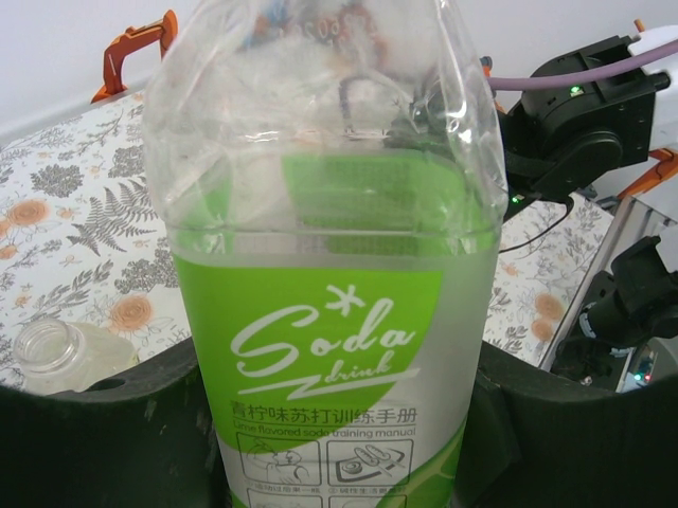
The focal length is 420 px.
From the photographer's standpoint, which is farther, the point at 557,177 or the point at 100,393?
the point at 557,177

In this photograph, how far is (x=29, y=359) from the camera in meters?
0.204

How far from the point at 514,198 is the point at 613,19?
0.481m

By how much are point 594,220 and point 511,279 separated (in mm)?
222

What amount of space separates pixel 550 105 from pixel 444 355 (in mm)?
263

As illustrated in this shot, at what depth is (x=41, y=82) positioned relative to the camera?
0.578 m

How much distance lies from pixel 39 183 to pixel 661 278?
72.2cm

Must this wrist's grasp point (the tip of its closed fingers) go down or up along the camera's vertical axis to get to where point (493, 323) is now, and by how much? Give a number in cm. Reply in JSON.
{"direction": "down", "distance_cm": 6.6}

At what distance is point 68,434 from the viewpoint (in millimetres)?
35

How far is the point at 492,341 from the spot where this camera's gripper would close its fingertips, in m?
0.402

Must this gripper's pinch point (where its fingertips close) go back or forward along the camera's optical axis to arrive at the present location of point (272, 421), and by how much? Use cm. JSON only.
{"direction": "back", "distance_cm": 8.1}

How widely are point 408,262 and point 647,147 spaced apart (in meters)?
0.290

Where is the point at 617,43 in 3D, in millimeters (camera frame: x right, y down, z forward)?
(183, -137, 267)

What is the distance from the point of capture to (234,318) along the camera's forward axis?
6.2 cm

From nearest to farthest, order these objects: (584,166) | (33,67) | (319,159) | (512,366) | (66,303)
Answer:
(319,159) → (512,366) → (584,166) → (66,303) → (33,67)

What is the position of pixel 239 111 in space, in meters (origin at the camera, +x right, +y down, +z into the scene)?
(-0.015, -0.022, 0.064)

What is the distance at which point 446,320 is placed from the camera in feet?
0.204

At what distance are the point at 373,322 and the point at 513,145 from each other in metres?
0.279

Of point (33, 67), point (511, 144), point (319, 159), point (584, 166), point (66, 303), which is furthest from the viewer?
point (33, 67)

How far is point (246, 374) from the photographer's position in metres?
0.065

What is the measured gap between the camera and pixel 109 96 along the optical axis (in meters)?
0.663

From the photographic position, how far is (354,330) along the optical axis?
0.201ft

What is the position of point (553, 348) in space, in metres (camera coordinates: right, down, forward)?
(0.268, 0.115, 0.505)

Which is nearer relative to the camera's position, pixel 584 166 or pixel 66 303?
pixel 584 166

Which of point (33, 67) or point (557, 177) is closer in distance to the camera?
point (557, 177)

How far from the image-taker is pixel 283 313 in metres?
0.061

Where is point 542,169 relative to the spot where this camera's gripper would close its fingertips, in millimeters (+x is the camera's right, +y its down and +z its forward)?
(138, -76, 127)
